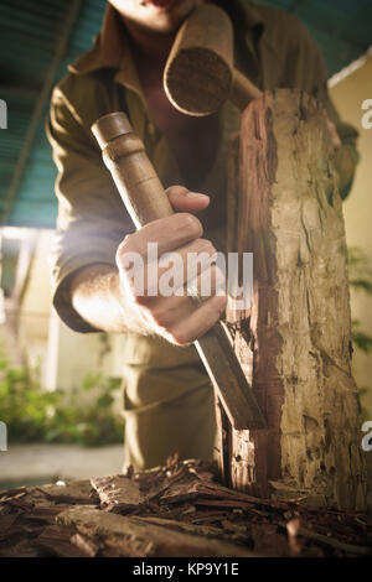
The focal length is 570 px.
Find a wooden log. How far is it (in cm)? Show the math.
Pixel: (294, 308)
Edge pixels: (279, 89), (309, 498)
Apparent size = √((309 − 279)² + (498 − 89)²) = 410 px
Actual size ≈ 31.0 cm
Depth = focal length × actual size ÷ apparent size = 570 × 31.0 ÷ 410 = 43.1 cm
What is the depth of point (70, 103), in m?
0.613
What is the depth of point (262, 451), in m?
0.409
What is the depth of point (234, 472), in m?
0.422
